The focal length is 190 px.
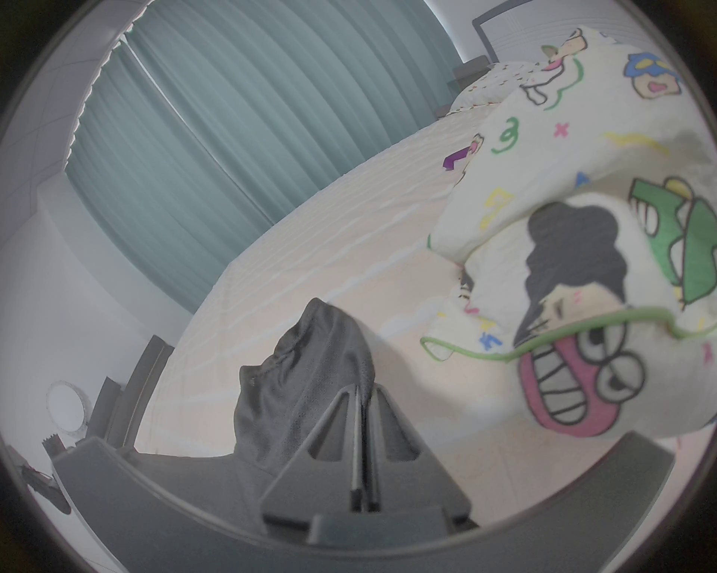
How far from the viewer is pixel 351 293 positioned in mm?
196

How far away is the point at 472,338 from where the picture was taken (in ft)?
0.26

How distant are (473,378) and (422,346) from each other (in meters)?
0.03

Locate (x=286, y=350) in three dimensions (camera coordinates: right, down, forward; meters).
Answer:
(-0.066, 0.058, 0.167)

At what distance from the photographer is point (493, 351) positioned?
2.62 inches

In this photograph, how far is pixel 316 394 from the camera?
124 millimetres

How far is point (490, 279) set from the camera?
0.07 metres

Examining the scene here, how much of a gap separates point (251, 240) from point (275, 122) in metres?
0.87

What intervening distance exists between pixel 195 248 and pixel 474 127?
196.7cm

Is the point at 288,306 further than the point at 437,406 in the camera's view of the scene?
Yes

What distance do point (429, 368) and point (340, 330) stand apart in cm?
6.8

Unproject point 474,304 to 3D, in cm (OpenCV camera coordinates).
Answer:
(4.8, 0.7, 7.3)

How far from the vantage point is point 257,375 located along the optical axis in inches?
6.64

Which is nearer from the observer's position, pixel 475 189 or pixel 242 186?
pixel 475 189

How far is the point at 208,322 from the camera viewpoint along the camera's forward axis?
1.570ft

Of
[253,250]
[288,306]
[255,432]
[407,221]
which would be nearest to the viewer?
[255,432]

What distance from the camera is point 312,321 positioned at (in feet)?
0.56

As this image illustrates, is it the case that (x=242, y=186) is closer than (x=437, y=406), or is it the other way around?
(x=437, y=406)

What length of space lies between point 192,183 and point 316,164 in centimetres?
93.6

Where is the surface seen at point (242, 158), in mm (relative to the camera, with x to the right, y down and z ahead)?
(-756, -839, 998)

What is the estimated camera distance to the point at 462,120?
0.48 m

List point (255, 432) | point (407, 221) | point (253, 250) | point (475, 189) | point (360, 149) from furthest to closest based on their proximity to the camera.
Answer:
point (360, 149) > point (253, 250) > point (407, 221) > point (255, 432) > point (475, 189)

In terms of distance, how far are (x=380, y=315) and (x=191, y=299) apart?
2406 millimetres
